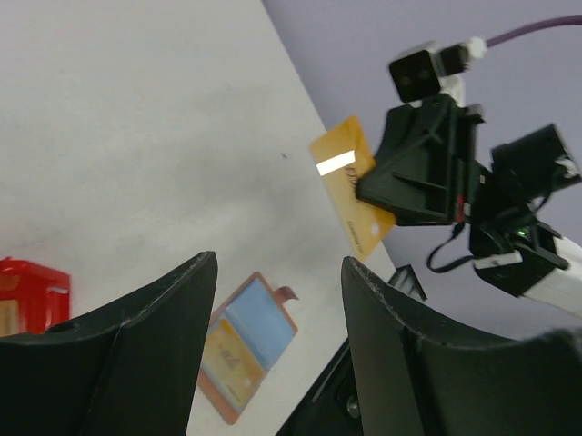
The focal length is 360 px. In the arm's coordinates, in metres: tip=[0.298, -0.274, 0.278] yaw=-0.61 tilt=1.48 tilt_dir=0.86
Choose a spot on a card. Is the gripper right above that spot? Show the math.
Card: pixel (342, 154)
Where the gripper would land: (71, 349)
Error right in the image ≈ 0.051 m
Error up in the image ≈ 0.092 m
Image right, in the arm's axes = (cos(yaw), sin(yaw)) = (cos(-0.61), sin(-0.61)) = (0.820, -0.573)
Image up, in the arm's axes = (-sin(yaw), cos(yaw)) = (0.573, 0.820)
Move = error right * image right + error up * image up = 0.051 * (0.820, -0.573) + 0.092 * (0.573, 0.820) = (0.095, 0.046) m
Goal = tip + move = (0.298, -0.274) + (0.095, 0.046) = (0.393, -0.228) m
Length of the move = sqrt(0.095^2 + 0.046^2) = 0.106 m
Lined up (within 0.02 m)? 0.106 >= 0.02, so no
